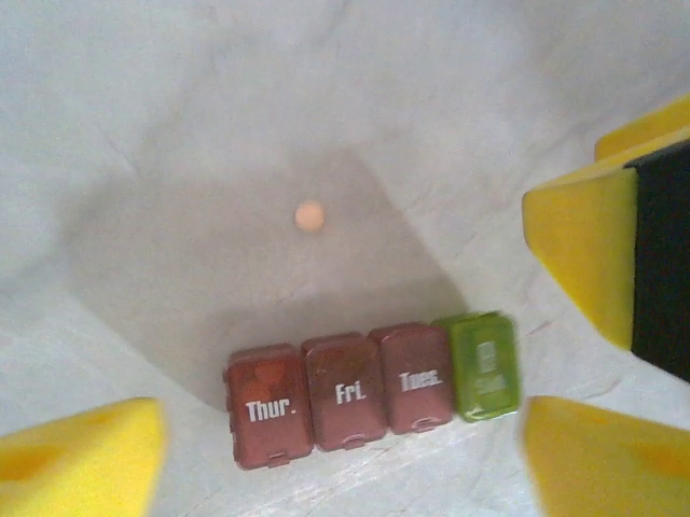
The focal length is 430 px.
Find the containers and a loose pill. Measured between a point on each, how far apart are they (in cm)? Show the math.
Containers: pixel (372, 391), depth ≈ 15.6 cm
Loose pill: pixel (309, 215), depth ≈ 16.8 cm
Offset across the image ≈ 7.0 cm
Depth offset = 16.8 - 15.6 = 1.2 cm
Total distance = √(offset across the image² + depth offset²) = √(7.0² + 1.2²) = 7.1 cm
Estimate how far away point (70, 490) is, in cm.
6.4
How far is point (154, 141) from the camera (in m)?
0.157
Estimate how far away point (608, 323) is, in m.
0.080
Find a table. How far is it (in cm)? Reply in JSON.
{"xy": [130, 129], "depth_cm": 15.5}
